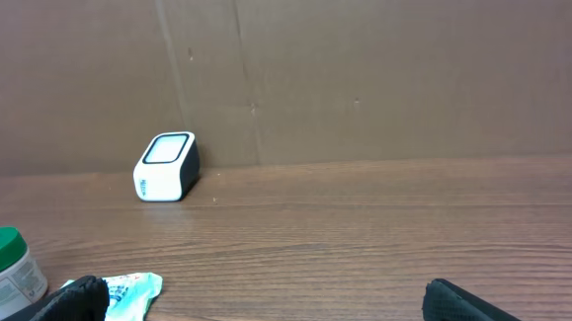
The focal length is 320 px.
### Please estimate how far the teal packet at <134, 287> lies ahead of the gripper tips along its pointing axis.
18.7 centimetres

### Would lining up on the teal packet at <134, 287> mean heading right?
No

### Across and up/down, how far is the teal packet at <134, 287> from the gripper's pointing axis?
14.7 centimetres to the left, then 17.8 centimetres down

